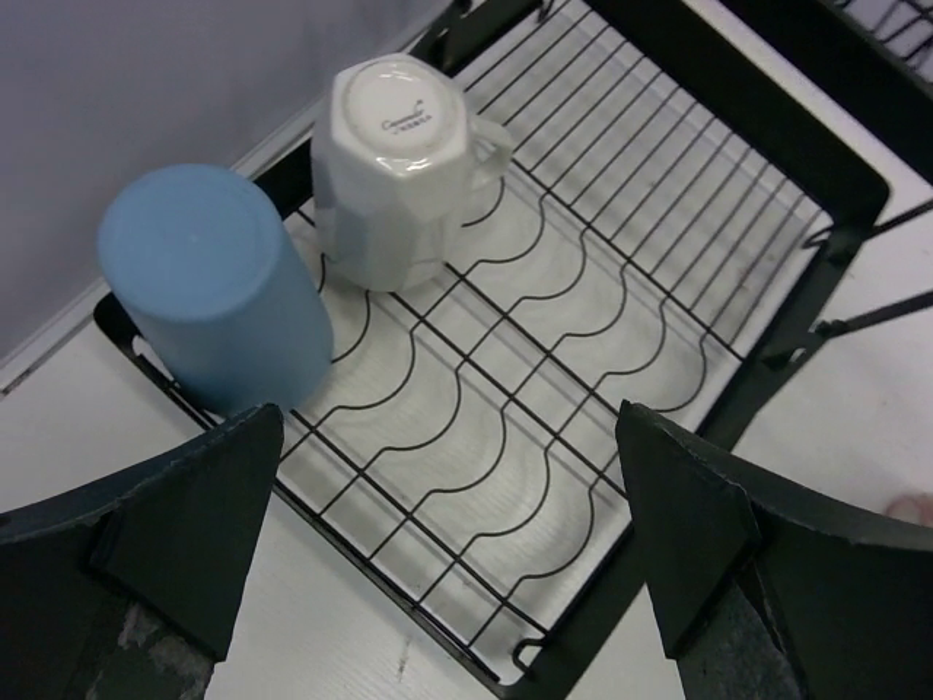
Query: Making a two-panel strip of the white mug located at x=397, y=164 and the light blue cup located at x=201, y=263 arranged as they are in the photo, which panel goes on the right, the light blue cup located at x=201, y=263 or the white mug located at x=397, y=164?
Result: the white mug
Query: To shift a zoomed-in viewing window from the light blue cup located at x=201, y=263 over to the white mug located at x=397, y=164, would the window move left or right?
Result: right
